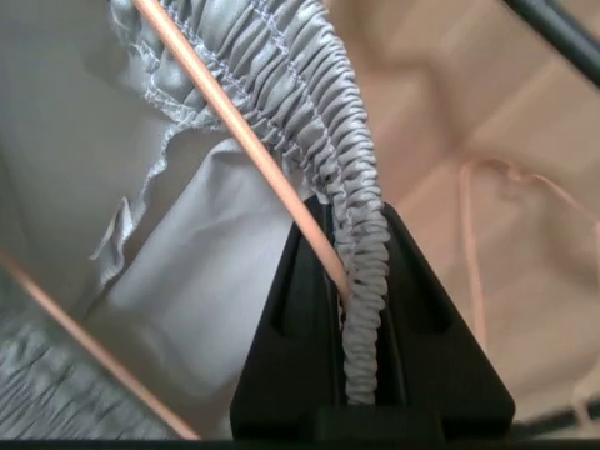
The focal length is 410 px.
Which of these two is further from the camera: pixel (389, 126), pixel (584, 175)? Tell me briefly.
Comparing how far pixel (389, 126) and pixel (584, 175) are from the camera, the farther is pixel (389, 126).
Is pixel (393, 111) at less than 300mm from the camera? Answer yes or no.
No.
distance from camera to pixel (433, 191)? A rough figure will do. Tell me briefly.
From the viewpoint of this photo, pixel (433, 191) is 547mm away.
What is the true 3D distance from pixel (414, 189) to pixel (433, 191)? A rough figure will do. Tell me briefly.
The estimated distance from pixel (433, 191) to pixel (414, 189) is 27mm.
